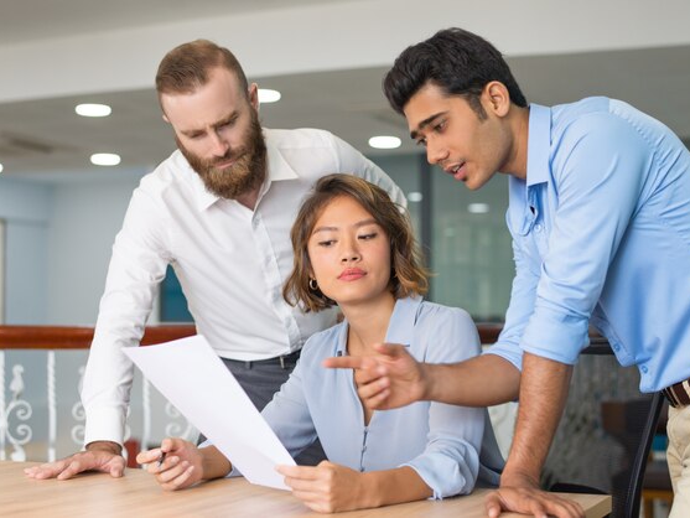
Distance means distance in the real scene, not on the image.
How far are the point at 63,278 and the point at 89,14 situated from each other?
7.41m

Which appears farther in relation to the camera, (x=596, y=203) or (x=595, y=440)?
(x=595, y=440)

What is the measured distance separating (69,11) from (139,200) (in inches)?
135

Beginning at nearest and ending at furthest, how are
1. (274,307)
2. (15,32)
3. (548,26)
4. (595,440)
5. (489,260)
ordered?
1. (595,440)
2. (274,307)
3. (548,26)
4. (15,32)
5. (489,260)

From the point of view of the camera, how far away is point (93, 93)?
19.8 feet

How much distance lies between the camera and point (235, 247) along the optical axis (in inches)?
97.5

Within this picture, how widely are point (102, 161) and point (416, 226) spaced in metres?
2.83

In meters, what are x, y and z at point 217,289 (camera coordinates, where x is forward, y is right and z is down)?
(2.53, -0.32, 0.08)

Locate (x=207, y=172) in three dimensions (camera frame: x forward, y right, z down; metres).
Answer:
(2.30, -0.31, -0.20)

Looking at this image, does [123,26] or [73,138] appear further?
[73,138]

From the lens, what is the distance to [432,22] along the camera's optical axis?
5.19 meters

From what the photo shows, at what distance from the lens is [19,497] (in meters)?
1.67

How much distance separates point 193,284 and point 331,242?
2.04 feet

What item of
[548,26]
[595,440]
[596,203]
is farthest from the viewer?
[548,26]

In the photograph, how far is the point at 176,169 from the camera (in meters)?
2.48

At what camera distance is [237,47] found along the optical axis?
18.4ft

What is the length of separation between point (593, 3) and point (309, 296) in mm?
3339

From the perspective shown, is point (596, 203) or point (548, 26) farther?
point (548, 26)

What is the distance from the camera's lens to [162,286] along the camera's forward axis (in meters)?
11.2

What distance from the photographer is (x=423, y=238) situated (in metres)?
8.79

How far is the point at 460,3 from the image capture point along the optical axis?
513cm

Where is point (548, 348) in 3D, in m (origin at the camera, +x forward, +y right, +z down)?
(1.59, 0.32, 0.14)

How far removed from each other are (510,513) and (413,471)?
18 cm
